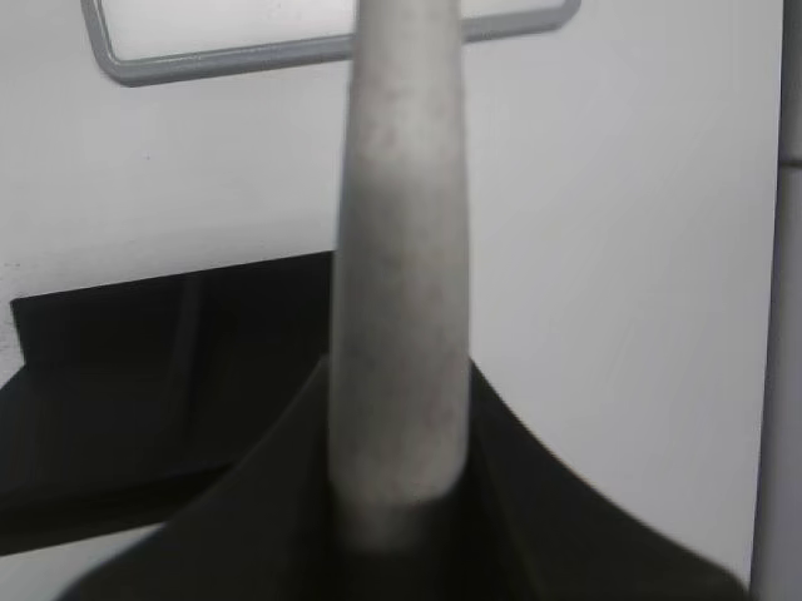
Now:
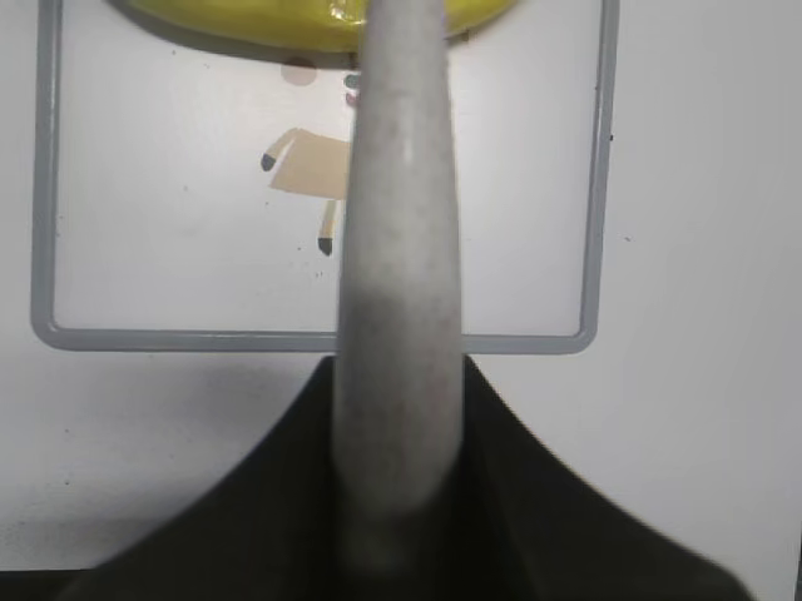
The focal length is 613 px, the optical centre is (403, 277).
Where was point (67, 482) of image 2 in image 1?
[162, 204]
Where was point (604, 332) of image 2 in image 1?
out of view
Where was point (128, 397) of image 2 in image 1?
[193, 123]
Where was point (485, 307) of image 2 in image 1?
out of view
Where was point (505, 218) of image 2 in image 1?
out of view
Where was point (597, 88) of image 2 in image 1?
out of view
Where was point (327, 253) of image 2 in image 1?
out of view
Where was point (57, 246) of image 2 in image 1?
out of view
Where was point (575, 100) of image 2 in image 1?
out of view
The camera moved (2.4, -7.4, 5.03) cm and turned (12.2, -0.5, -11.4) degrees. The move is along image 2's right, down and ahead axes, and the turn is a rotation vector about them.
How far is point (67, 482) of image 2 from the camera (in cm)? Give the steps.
In image 1: (162, 204)
Lens distortion: small
Without the rotation = (162, 204) rotated by (-12.2, 0.5, 11.4) degrees = (177, 289)
Shift in y = 289 − 482 = -193 px
Pixels from centre = 289 − 277 = 12 px
Depth = (focal length × move down − pixels from centre × move ahead) ÷ shift = (613 × (-7.4) − 12 × 5.03) ÷ (-193) = (-4536.2 − 60.36) ÷ (-193) = -4596.56 ÷ (-193) = 23.8 cm
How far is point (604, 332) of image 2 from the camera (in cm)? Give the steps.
In image 1: out of view, so can't triangulate
Estimated depth ≈ 27.4 cm
